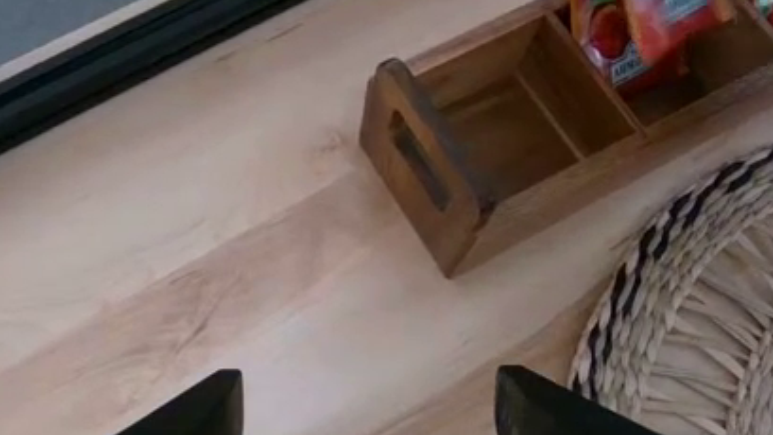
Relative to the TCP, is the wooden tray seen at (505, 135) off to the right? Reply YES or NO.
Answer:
YES
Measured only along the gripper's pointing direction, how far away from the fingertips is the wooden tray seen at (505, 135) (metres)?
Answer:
0.189 m forward.
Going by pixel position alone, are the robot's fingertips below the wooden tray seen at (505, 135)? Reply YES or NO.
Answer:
YES.
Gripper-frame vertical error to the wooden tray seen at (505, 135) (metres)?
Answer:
0.027 m up.
